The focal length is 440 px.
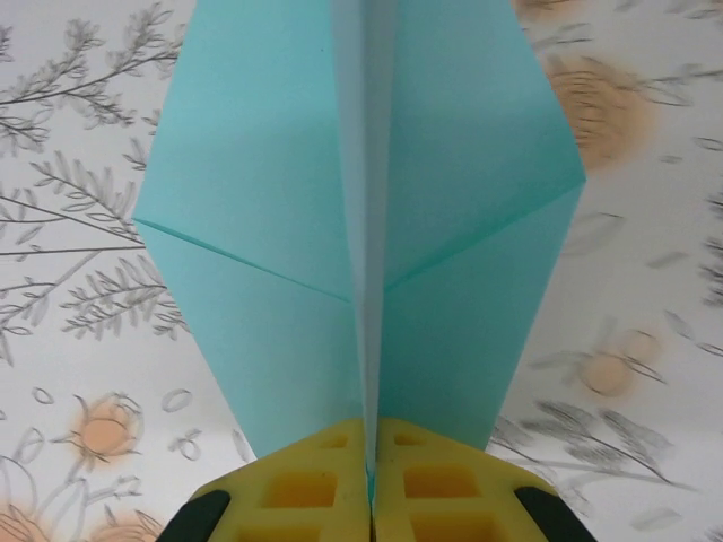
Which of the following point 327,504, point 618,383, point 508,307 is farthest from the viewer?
point 618,383

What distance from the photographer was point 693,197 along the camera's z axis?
0.113m

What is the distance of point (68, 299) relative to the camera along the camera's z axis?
125mm

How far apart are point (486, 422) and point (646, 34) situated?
0.109 metres

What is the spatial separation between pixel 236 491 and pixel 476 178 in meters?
0.066

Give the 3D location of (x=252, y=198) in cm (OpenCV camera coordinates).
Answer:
(-2.2, -1.4, 8.5)

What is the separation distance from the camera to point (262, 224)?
0.086 meters

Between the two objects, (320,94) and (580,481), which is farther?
(580,481)

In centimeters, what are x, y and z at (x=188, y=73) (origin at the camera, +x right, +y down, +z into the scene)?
(-3.5, -3.9, 8.6)

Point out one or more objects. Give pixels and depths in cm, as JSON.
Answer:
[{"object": "paper plane", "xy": [271, 226], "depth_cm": 8.6}]

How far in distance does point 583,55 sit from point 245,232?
100mm

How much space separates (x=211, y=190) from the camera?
0.086m

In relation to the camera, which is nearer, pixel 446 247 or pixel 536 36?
pixel 446 247

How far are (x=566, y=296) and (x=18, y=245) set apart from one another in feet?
0.505

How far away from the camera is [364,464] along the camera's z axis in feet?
0.229

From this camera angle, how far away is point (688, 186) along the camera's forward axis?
4.45 inches

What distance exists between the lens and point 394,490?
0.063m

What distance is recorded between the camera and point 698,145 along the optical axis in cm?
11.3
